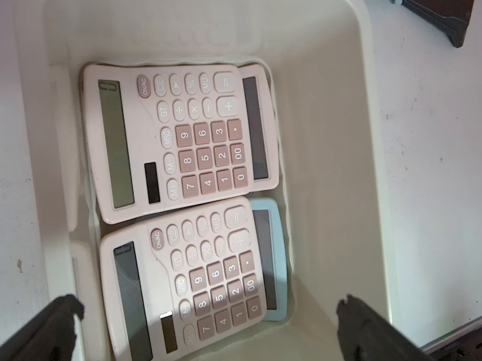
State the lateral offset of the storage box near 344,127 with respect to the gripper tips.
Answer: Roughly 0.103 meters right for the storage box near 344,127.
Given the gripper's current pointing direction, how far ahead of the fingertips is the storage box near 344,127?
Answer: 0.131 meters in the pointing direction.
